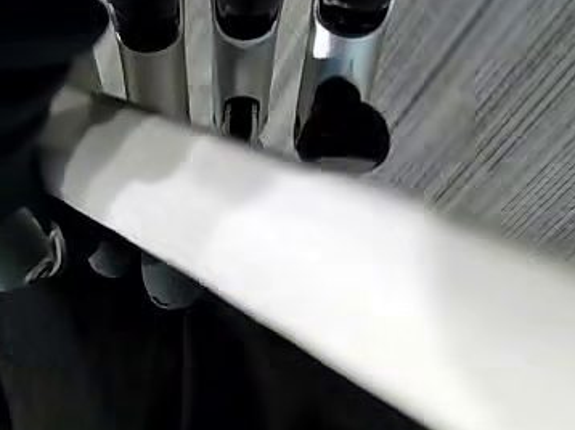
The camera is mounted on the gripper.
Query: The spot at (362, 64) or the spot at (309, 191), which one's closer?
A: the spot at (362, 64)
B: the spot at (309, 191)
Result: B
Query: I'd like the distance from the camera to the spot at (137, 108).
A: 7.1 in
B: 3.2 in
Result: B
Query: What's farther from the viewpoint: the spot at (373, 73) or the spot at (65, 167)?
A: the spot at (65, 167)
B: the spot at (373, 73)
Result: B
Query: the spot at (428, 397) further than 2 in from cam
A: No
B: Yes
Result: B
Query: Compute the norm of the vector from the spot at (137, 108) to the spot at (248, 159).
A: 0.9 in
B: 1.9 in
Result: A
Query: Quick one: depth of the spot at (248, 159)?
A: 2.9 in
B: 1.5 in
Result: A
